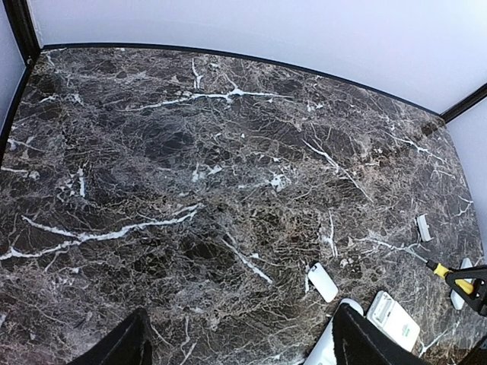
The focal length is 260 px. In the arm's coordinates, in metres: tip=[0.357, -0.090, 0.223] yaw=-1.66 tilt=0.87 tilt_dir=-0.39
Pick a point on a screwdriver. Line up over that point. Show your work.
Screwdriver: pixel (437, 268)
Going straight down, the gripper lands at: (181, 299)
Offset right in the picture ~ 0.381 m
Offset up in the picture ~ 0.008 m
Picture right, in the arm's axes = (cos(yaw), sin(yaw)) = (cos(-1.66), sin(-1.66)) = (-0.089, -0.996)
Picture up, in the arm's axes = (-sin(yaw), cos(yaw)) = (0.996, -0.089)
Move = offset right * picture right + offset up * picture up = 0.381 * (-0.089, -0.996) + 0.008 * (0.996, -0.089) = (-0.026, -0.380) m
Goal = tip + move = (0.357, -0.090) + (-0.026, -0.380) = (0.331, -0.470) m
Distance to move = sqrt((-0.026)**2 + (-0.380)**2) = 0.381 m
Lined up to begin with (within 0.02 m)? 0.381 >= 0.02, so no
